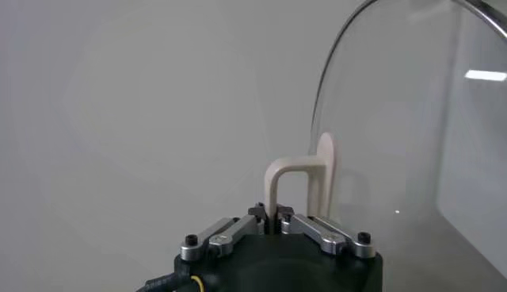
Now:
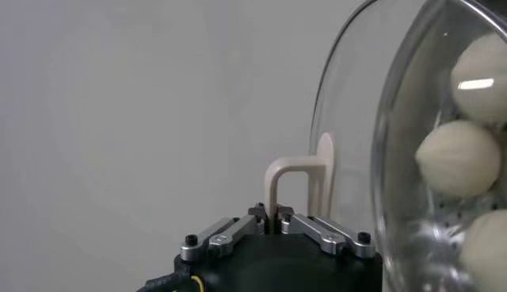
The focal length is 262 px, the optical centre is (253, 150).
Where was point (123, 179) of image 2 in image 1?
[126, 27]
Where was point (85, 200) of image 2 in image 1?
[97, 55]
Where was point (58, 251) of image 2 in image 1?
[86, 111]
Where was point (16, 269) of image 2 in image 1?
[57, 133]
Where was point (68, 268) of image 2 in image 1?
[99, 124]
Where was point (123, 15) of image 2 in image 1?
out of view
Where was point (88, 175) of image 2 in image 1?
[93, 29]
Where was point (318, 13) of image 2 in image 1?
out of view
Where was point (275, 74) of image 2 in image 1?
out of view
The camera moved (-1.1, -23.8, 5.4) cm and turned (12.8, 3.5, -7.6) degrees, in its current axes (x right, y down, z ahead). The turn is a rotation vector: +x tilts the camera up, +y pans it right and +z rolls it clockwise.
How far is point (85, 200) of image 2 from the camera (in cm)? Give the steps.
In image 1: (97, 55)
Lens distortion: small
Without the rotation = (97, 55) rotated by (-12.8, -3.5, 7.6) degrees = (95, 95)
Shift in y = 95 - 200 = -105 px
Pixels from centre = 95 - 150 = -55 px
Depth = (focal length · move down - pixels from centre · move ahead) / shift = (262 · (-23.8) - (-55) · 5.4) / (-105) = (-6235.6 - (-297)) / (-105) = -5938.6 / (-105) = 56.6 cm
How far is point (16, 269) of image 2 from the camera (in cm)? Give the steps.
In image 1: (57, 133)
Lens distortion: small
Without the rotation = (57, 133) rotated by (-12.8, -3.5, 7.6) degrees = (31, 164)
Shift in y = 164 - 269 = -105 px
Pixels from centre = 164 - 150 = 14 px
Depth = (focal length · move down - pixels from centre · move ahead) / shift = (262 · (-23.8) - 14 · 5.4) / (-105) = (-6235.6 - 75.6) / (-105) = -6311.2 / (-105) = 60.1 cm
